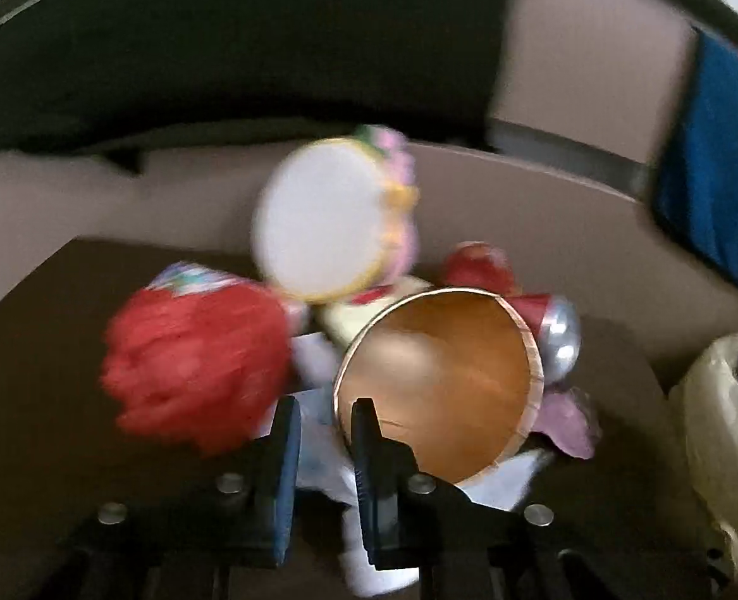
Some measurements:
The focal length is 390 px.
- Depth reading at the spot at pixel (100, 476)? Use centimetres.
- 15 cm
- Distance from camera to the spot at pixel (188, 462): does it exceed 30 cm? Write 1 for yes and 0 for no.
- 0
- Between the spot at pixel (188, 462) and the spot at pixel (273, 218), how far is it? Use centimetres.
- 16 cm
- Compute the depth of the spot at pixel (507, 233) in camera coordinates. Use centimetres.
- 28 cm
